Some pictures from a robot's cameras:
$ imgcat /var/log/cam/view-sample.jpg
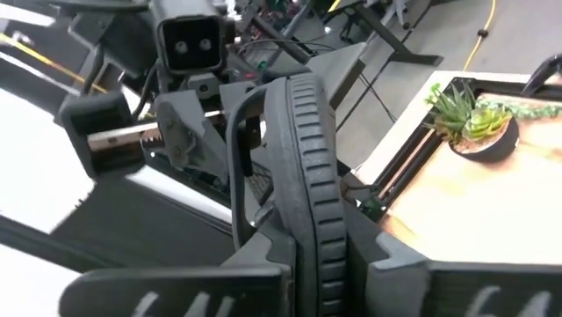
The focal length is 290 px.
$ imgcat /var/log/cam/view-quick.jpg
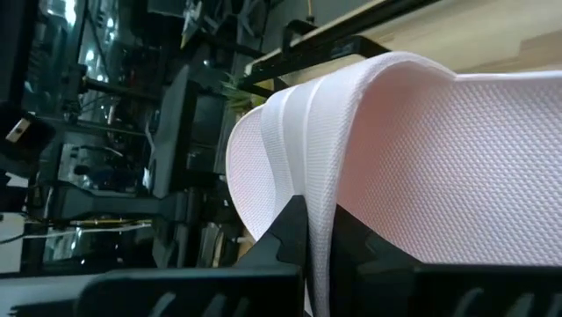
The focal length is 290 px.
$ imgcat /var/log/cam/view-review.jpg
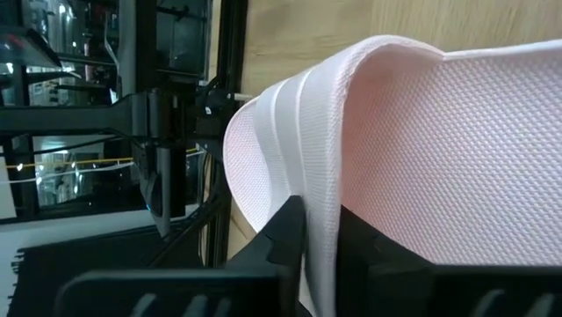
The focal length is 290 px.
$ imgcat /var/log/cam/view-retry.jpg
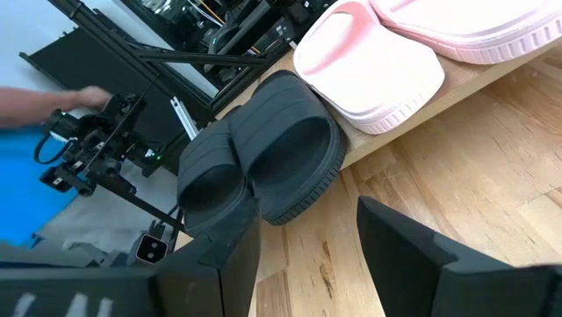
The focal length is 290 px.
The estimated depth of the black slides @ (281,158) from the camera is 0.24 m.
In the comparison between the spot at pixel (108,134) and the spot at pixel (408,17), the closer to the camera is the spot at pixel (408,17).
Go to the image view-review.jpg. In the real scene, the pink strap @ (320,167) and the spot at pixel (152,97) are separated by 0.40 m, point to point.
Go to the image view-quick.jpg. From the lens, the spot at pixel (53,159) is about 3.11 m away.
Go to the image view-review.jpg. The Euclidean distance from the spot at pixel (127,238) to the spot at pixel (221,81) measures 3.16 m.
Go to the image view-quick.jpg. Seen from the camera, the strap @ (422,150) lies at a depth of 0.13 m.
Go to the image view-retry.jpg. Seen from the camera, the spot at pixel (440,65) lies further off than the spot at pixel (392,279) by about 0.14 m.
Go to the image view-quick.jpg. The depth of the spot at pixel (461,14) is 0.30 m.
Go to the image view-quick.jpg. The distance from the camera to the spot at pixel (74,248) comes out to 3.20 m.
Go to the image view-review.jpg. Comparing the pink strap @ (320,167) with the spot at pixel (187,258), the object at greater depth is the spot at pixel (187,258).
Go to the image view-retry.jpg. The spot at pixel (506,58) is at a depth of 0.17 m.
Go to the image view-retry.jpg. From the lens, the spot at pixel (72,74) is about 2.79 m away.
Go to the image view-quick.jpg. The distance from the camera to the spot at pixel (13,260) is 2.92 m.
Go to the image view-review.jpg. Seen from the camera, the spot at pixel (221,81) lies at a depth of 0.50 m.
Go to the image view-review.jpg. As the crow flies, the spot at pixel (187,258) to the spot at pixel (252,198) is 0.49 m.
